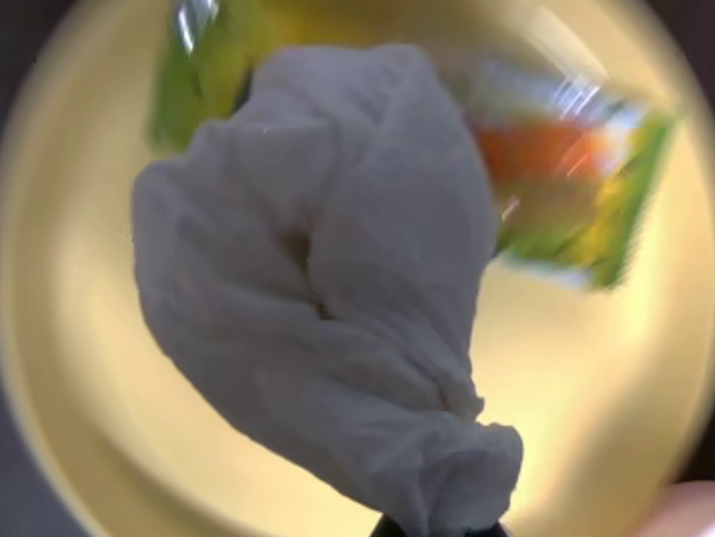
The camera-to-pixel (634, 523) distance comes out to 17.2 cm.
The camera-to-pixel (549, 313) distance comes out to 18.8 cm.
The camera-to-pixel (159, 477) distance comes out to 16.2 cm.
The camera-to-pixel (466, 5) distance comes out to 17.0 cm.
